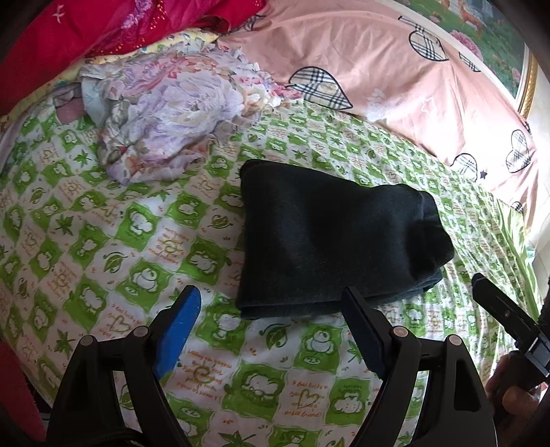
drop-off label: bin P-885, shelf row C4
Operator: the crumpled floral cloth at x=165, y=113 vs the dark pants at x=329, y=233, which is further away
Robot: Seen from the camera, of the crumpled floral cloth at x=165, y=113 and the dark pants at x=329, y=233 the further one is the crumpled floral cloth.
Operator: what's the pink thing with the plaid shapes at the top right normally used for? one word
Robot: Sleeping
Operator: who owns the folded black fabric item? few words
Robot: Can't tell from the photo
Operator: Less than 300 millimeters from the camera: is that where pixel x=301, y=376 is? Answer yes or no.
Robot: yes
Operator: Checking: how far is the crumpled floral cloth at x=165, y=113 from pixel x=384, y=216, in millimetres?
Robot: From the crumpled floral cloth at x=165, y=113 to pixel x=384, y=216 it is 305 millimeters.
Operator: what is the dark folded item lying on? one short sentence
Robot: It's lying on a green and white patterned sheet.
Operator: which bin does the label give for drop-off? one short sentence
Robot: The drop-off bin is P-885.
